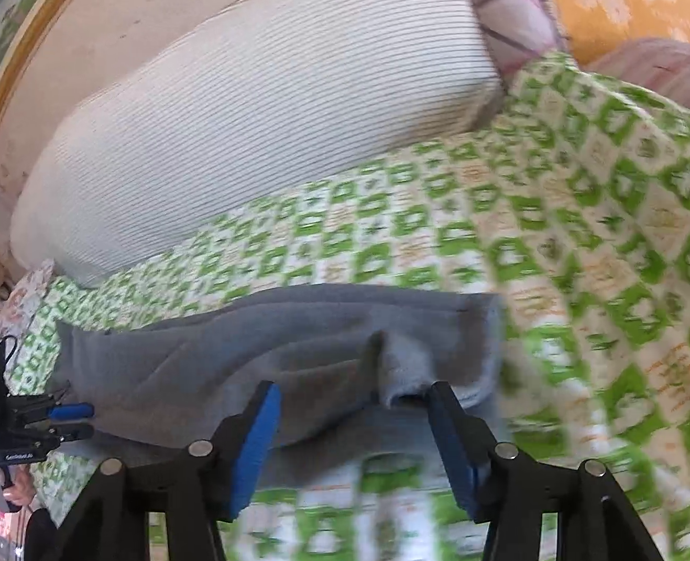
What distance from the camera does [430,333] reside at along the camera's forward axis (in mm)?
183

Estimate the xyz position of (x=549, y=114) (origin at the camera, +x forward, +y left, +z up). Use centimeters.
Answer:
(25.1, -20.9, 17.7)

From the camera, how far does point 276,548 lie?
0.131 meters

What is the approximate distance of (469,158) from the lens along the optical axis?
0.328 m

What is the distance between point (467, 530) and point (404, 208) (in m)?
0.278

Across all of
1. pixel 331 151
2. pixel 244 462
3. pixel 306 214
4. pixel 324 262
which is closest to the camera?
pixel 244 462

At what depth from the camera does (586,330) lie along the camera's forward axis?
0.148 metres

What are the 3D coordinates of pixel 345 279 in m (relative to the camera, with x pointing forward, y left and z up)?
(0.283, 0.000, 0.001)

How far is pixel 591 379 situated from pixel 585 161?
0.192 meters

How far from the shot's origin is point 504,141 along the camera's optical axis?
0.313 meters

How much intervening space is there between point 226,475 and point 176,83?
1.892 ft

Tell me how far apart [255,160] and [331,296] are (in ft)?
1.253

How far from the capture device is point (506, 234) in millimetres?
231

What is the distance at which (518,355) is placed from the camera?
156 mm

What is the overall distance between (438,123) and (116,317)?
655 millimetres

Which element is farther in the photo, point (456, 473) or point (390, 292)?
point (390, 292)

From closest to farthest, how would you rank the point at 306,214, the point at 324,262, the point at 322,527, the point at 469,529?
the point at 469,529 < the point at 322,527 < the point at 324,262 < the point at 306,214

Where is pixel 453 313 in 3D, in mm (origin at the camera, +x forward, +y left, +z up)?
(187, -66, -20)

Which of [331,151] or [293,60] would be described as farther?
[331,151]

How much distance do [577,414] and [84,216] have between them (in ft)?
2.957

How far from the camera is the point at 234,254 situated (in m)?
0.406

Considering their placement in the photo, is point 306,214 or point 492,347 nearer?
point 492,347

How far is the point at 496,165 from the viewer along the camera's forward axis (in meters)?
0.295
